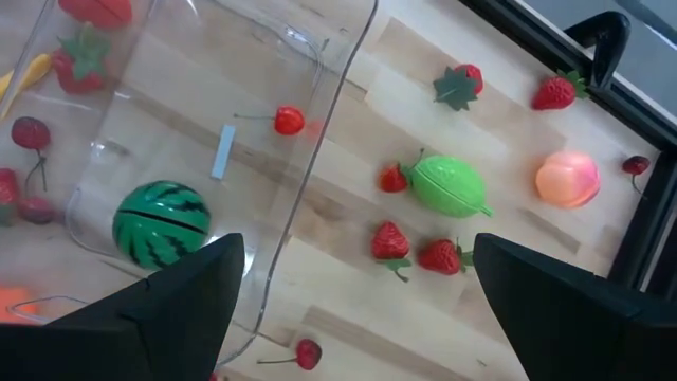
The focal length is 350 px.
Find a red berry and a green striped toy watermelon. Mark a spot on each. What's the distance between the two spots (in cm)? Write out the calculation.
Red berry: at (32, 137), depth ≈ 24.9 cm
Green striped toy watermelon: at (161, 220), depth ≈ 23.3 cm
Difference in the image plane ≈ 11.9 cm
Depth difference = 24.9 − 23.3 = 1.6 cm
Distance = √(difference in the image plane² + depth difference²) = √(11.9² + 1.6²) = 12.0 cm
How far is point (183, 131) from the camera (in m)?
0.279
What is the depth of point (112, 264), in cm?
26.8
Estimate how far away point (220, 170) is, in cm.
28.5
